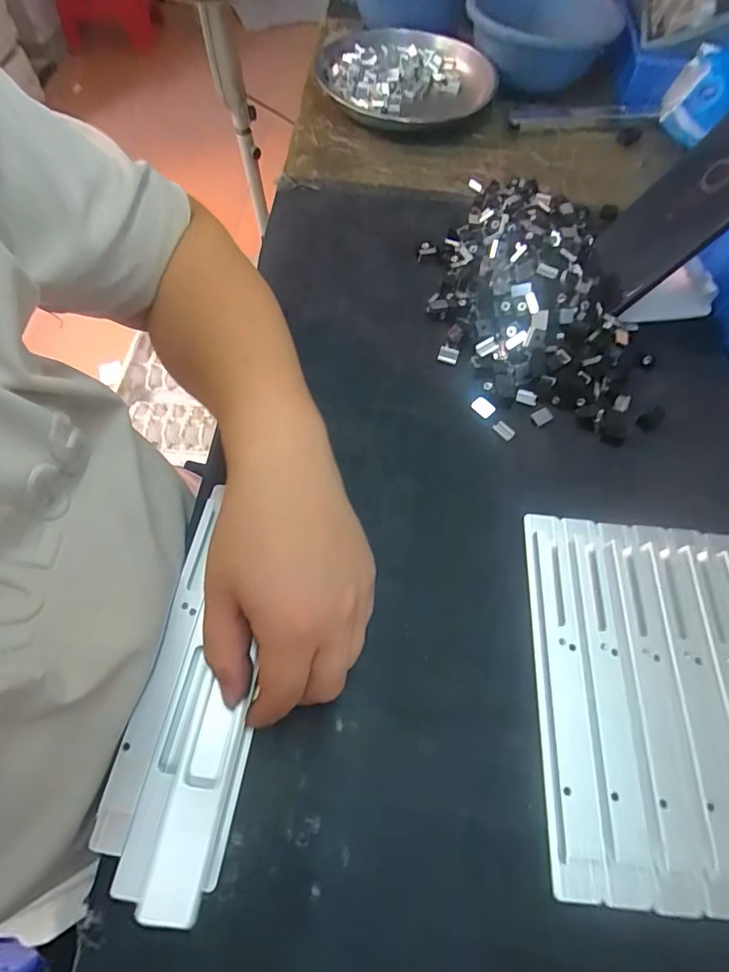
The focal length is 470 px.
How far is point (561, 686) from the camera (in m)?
0.281
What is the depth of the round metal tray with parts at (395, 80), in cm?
60.1
